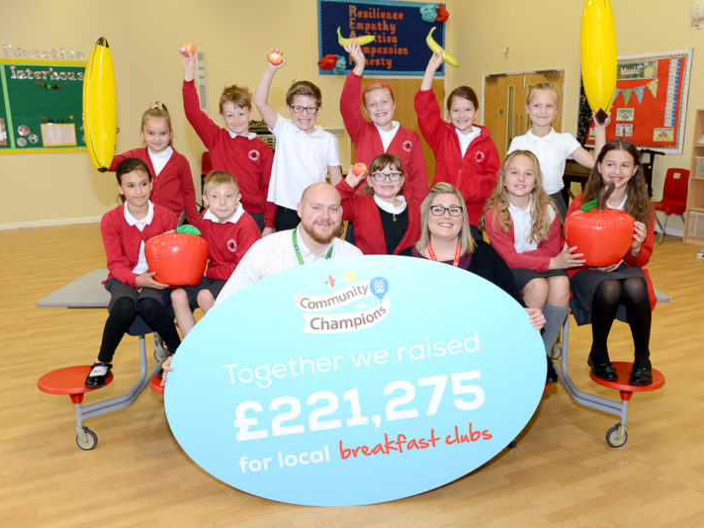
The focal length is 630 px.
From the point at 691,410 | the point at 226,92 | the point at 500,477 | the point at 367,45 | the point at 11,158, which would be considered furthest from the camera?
the point at 367,45

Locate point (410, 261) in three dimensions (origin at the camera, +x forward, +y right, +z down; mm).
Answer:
(2019, 190, -8)

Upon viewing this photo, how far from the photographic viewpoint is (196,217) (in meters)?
3.61

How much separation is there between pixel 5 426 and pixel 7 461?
0.35 meters

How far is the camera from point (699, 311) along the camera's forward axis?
429 centimetres

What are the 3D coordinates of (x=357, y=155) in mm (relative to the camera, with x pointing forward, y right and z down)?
(3504, 31, -606)

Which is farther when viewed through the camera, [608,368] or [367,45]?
[367,45]

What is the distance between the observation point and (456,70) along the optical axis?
34.4 ft

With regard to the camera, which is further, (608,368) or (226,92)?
(226,92)

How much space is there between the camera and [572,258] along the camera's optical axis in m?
2.60

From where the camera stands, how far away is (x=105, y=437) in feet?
9.09

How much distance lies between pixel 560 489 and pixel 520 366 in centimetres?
51

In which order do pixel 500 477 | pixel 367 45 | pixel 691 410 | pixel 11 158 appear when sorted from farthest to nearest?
1. pixel 367 45
2. pixel 11 158
3. pixel 691 410
4. pixel 500 477

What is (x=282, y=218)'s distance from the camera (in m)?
3.56

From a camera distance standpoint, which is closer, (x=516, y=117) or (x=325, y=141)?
(x=325, y=141)

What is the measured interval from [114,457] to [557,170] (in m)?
2.56

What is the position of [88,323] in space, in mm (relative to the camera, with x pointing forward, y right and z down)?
(4341, -1806, 410)

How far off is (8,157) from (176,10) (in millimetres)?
2916

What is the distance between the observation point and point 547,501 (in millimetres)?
2197

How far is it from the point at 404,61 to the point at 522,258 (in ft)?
26.3

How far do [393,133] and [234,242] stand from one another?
108 cm

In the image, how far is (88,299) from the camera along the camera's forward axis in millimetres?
2873

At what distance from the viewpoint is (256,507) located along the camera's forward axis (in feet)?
7.30
